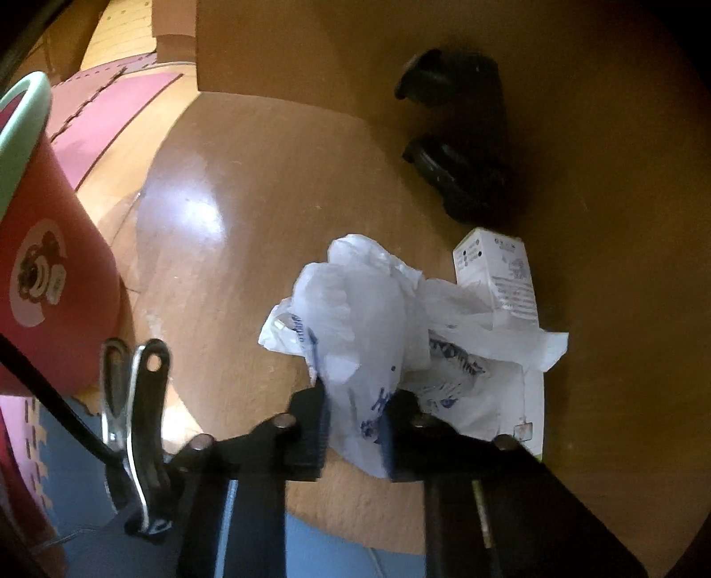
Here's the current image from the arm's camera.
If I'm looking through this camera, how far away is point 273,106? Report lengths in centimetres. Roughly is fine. 22 cm
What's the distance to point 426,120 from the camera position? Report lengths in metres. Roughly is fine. 0.23 m
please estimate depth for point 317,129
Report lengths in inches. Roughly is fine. 9 in
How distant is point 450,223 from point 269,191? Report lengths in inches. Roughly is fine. 6 in
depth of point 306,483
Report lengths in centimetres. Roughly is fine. 14 cm
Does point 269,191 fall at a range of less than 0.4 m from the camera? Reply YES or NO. YES
